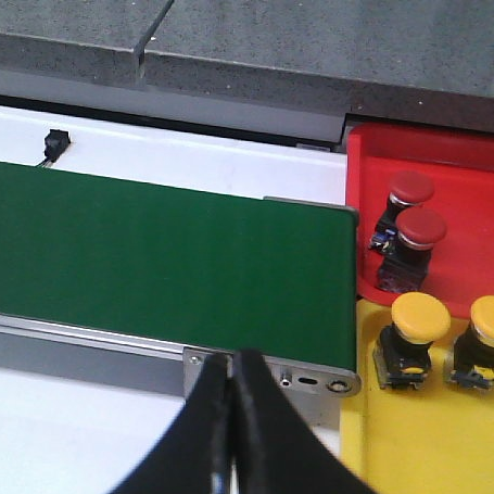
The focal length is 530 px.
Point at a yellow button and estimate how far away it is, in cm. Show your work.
Position in the image: (420, 315)
Edges: (399, 296), (439, 337)
Span in the image = √((439 - 399)² + (337 - 296)²) = 57 px
Physical span ≈ 3.6 cm
Distance from the camera = focal length · physical span / span in the image = 530 · 3.6 / 57 = 33.5 cm
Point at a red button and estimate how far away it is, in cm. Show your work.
Position in the image: (410, 187)
Edges: (392, 177), (430, 196)
Span in the image = √((430 - 392)² + (196 - 177)²) = 42 px
Physical span ≈ 3.4 cm
Distance from the camera = focal length · physical span / span in the image = 530 · 3.4 / 42 = 42.9 cm
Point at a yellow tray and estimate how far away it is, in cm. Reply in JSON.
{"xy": [452, 453], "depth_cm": 36.7}
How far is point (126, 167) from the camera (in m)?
0.573
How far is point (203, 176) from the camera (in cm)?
56.8
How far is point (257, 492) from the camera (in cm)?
6.7
